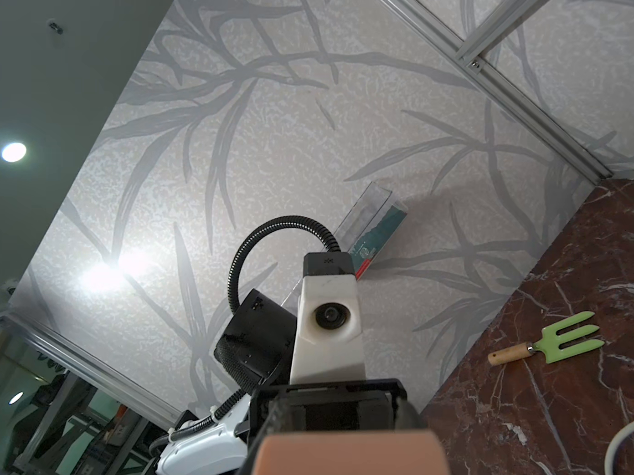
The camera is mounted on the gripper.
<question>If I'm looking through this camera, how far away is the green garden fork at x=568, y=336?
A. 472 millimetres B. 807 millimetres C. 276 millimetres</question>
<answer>A. 472 millimetres</answer>
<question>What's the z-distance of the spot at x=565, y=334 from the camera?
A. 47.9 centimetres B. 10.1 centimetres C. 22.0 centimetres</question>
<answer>A. 47.9 centimetres</answer>
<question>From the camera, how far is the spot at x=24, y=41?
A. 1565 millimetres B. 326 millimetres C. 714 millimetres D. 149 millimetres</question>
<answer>A. 1565 millimetres</answer>
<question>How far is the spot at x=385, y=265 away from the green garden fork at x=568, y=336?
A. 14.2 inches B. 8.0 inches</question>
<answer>A. 14.2 inches</answer>
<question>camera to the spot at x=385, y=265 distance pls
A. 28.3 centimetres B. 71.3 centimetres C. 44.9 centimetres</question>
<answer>B. 71.3 centimetres</answer>
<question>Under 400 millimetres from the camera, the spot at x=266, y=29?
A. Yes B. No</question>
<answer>B. No</answer>
